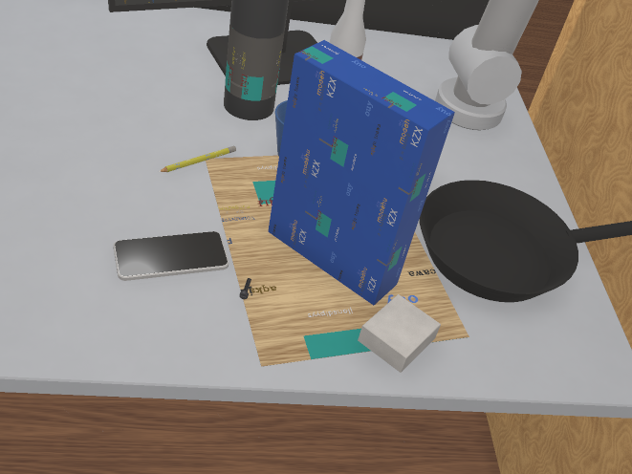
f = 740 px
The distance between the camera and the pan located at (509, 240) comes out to 1.133 meters.
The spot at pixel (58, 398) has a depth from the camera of 1.718 meters.
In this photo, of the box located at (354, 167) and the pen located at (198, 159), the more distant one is the pen.
